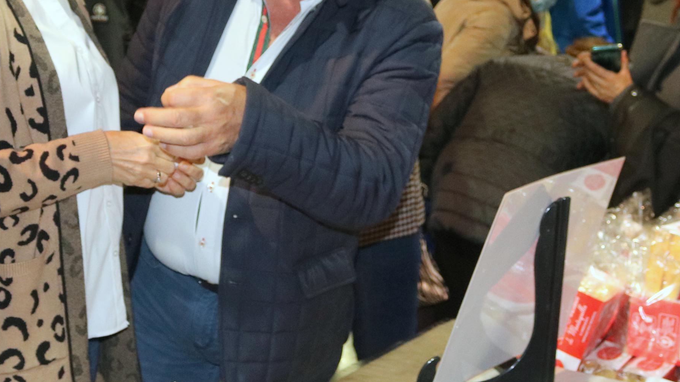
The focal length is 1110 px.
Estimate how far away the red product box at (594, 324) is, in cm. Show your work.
Endpoints: (608, 273), (570, 370)
True size ≈ 19.0 cm
Apparent size = √((608 − 570)² + (370 − 273)²) = 104 px
Depth = focal length × true size / apparent size = 1110 × 19.0 / 104 = 202.8 cm
